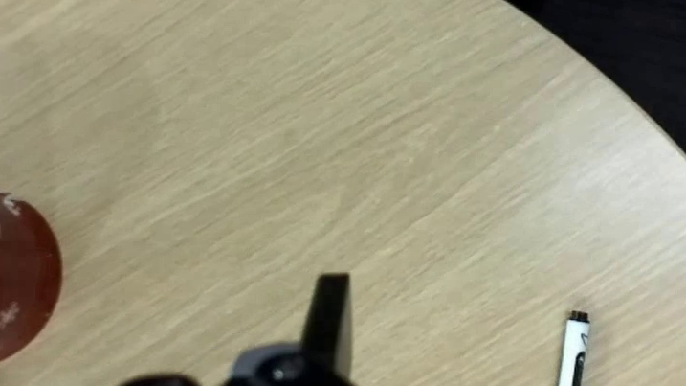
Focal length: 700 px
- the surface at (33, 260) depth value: 35.2 cm
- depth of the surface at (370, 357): 34.8 cm
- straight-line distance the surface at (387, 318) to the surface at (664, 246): 14.5 cm
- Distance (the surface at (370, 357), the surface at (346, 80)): 14.3 cm
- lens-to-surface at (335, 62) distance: 37.2 cm
